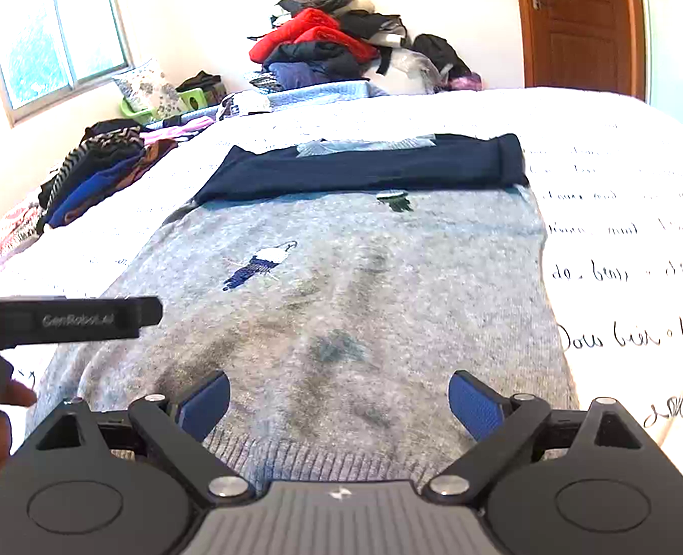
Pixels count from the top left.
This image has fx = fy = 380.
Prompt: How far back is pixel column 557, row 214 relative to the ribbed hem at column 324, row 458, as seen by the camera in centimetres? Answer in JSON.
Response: {"answer_cm": 15}

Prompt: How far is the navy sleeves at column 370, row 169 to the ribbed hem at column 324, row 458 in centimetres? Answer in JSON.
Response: {"answer_cm": 35}

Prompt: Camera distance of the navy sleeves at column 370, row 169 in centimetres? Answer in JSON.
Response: {"answer_cm": 43}

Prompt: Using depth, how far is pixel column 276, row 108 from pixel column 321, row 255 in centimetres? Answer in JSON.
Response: {"answer_cm": 108}

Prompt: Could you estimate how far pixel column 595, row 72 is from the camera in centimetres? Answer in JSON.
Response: {"answer_cm": 188}

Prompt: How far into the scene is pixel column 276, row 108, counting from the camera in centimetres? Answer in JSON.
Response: {"answer_cm": 121}

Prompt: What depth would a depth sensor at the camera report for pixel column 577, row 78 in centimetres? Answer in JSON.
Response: {"answer_cm": 195}

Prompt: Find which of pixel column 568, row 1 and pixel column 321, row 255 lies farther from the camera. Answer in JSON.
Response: {"answer": "pixel column 568, row 1"}

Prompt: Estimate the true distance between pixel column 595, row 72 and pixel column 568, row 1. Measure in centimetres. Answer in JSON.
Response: {"answer_cm": 53}

